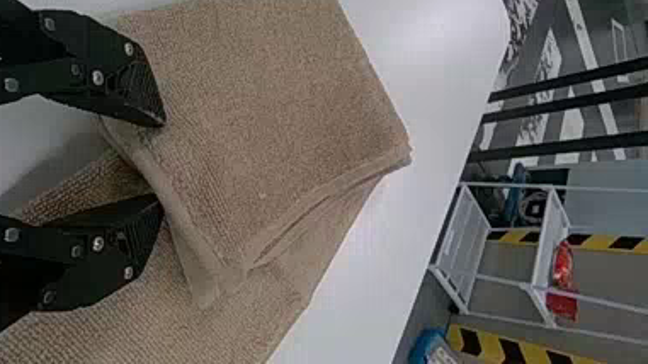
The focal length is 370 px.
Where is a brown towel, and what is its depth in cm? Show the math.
Position in the image: (283, 131)
Edge pixels: (185, 2), (309, 229)
Size in the image = sqrt((309 - 185)^2 + (229 - 2)^2) = 259 px
True size: about 16.5 cm
Depth = focal length * true size / size in the image = 370 * 16.5 / 259 = 23.6 cm
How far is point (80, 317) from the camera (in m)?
0.18
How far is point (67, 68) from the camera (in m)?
0.12
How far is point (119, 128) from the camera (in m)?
0.19
